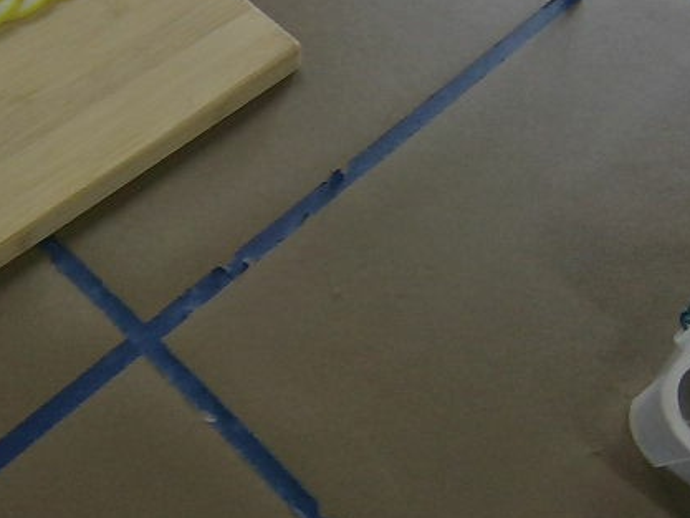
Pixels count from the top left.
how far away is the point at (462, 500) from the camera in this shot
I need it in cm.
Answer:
About 31.6 cm.
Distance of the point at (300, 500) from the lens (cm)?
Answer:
About 30.5 cm.
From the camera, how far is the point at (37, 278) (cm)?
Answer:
About 33.0 cm.
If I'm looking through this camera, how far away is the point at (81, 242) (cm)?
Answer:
About 34.2 cm.
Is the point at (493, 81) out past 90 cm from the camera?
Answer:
No.
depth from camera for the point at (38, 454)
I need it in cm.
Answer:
About 29.6 cm.
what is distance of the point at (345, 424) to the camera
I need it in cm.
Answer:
About 32.3 cm.
